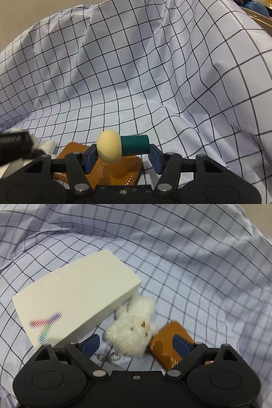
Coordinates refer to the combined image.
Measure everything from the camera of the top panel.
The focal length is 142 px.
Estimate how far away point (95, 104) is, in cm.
36.5
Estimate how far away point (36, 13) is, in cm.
28.0
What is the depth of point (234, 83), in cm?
12.6
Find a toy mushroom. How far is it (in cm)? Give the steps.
Pixel: (120, 148)
Opposite edges: (96, 146), (149, 146)
Span in the image = 149 - 96 = 53 px
Real span ≈ 4.8 cm
Distance = focal length · real span / span in the image = 142 · 4.8 / 53 = 12.9 cm
